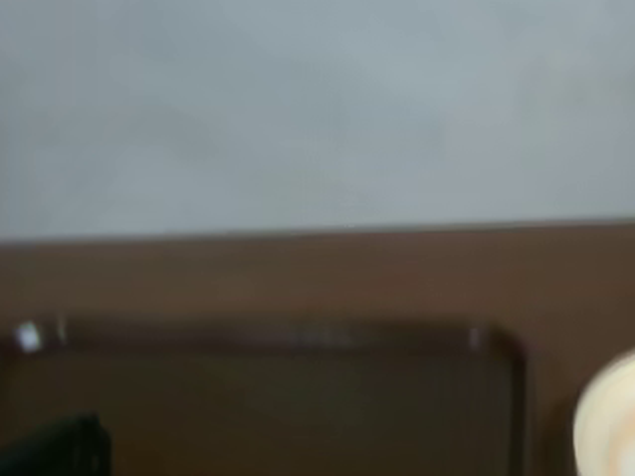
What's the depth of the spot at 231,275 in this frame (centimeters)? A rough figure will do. The camera is 61 cm from the spot at 231,275.
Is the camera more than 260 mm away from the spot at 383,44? yep
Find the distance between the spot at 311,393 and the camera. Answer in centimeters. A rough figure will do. I'd say 43 cm.
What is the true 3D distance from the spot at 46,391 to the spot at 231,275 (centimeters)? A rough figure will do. I'd say 18 cm.
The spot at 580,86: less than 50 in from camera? yep
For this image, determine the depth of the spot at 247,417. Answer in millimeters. Its depth is about 421 mm.
